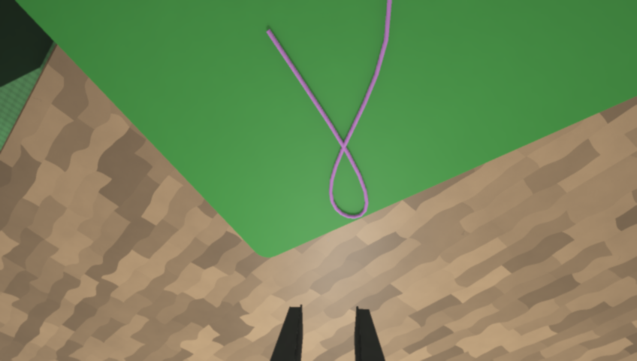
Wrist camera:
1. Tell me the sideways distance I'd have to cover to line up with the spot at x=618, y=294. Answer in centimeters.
Right 30.7 cm
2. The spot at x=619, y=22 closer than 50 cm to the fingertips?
Yes
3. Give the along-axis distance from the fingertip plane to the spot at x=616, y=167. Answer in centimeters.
21.9 cm
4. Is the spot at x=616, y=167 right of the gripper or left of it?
Right
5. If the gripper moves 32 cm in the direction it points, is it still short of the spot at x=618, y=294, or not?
No
